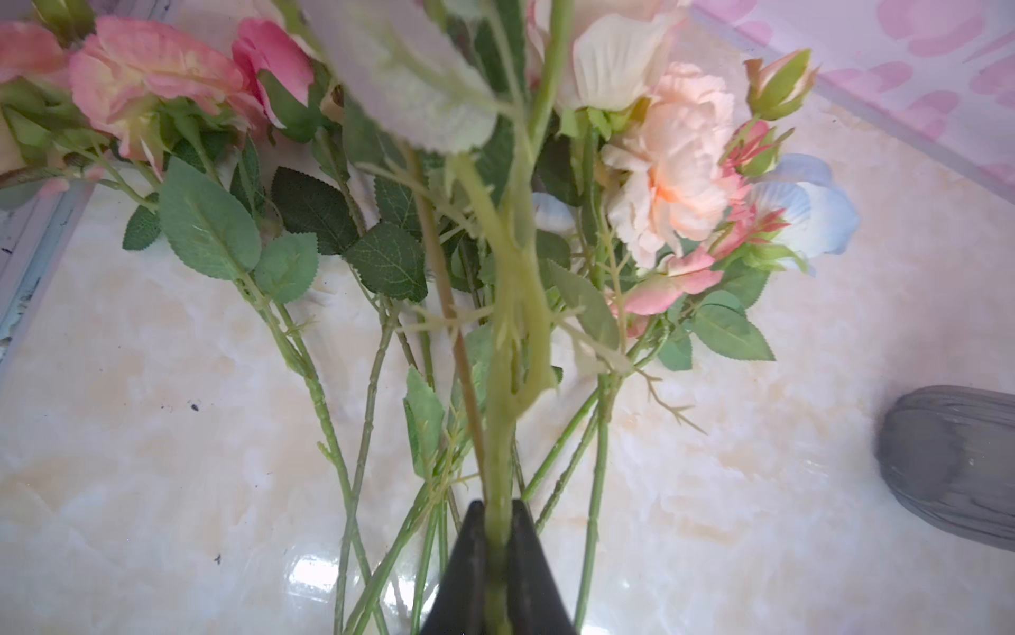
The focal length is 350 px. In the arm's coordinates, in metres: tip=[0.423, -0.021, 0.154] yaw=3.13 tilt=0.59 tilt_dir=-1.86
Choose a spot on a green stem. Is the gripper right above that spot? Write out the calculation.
Green stem: pixel (393, 316)
Going straight down, the gripper lands at: (491, 522)
Offset right in the picture ≈ -0.038 m
Offset up in the picture ≈ 0.064 m
Picture right, in the arm's axes = (cos(yaw), sin(yaw)) = (cos(3.13), sin(3.13)) = (-1.000, 0.012)
Picture up, in the arm's axes = (-sin(yaw), cos(yaw)) = (-0.012, -1.000)
Move = offset right · picture right + offset up · picture up = -0.038 · (-1.000, 0.012) + 0.064 · (-0.012, -1.000) = (0.037, -0.064) m
Target = tip + move = (0.423, -0.021) + (0.037, -0.064) = (0.460, -0.085) m
Length of the move = √(0.037² + (-0.064)²) = 0.074 m
Lined up (within 0.02 m)? 0.074 ≥ 0.02, so no
